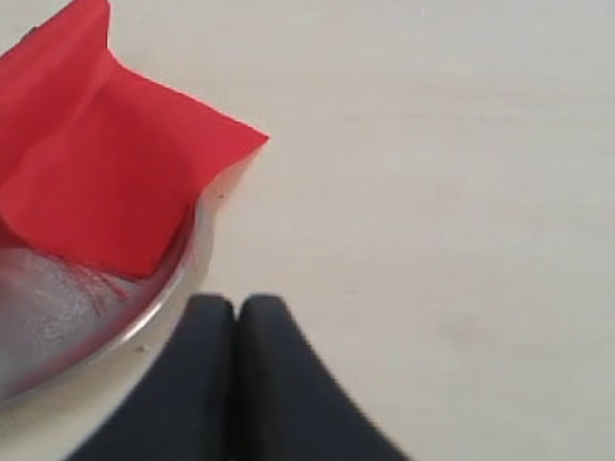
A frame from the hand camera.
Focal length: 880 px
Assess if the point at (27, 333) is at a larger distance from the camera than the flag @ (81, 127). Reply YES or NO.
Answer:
NO
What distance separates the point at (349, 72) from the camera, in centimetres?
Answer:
Roughly 55.4 centimetres.
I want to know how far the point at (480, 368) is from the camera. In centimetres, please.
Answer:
About 37.1 centimetres.
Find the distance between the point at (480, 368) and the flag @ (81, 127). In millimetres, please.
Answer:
It comes to 235 millimetres.
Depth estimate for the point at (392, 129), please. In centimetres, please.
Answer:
Its depth is about 50.6 centimetres.
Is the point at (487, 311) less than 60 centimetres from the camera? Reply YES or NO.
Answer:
YES
